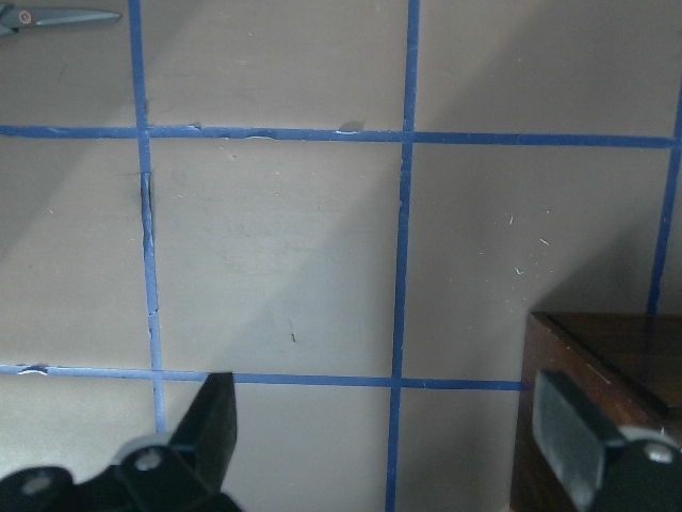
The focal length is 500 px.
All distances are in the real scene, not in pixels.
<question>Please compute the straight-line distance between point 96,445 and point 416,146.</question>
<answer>17.1 in</answer>
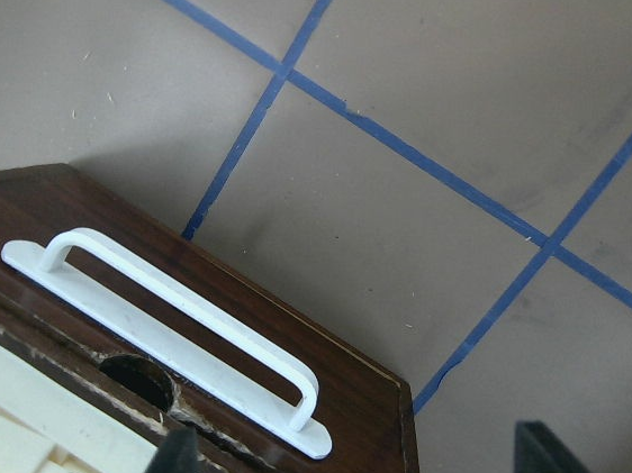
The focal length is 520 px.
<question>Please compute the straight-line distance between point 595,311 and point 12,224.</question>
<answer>16.1 in</answer>
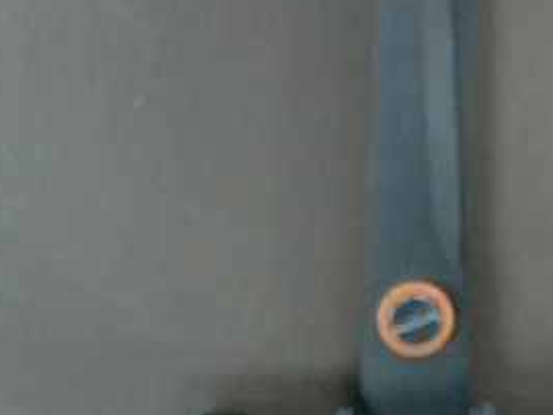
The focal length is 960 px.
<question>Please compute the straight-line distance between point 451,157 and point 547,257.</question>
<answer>0.8 in</answer>
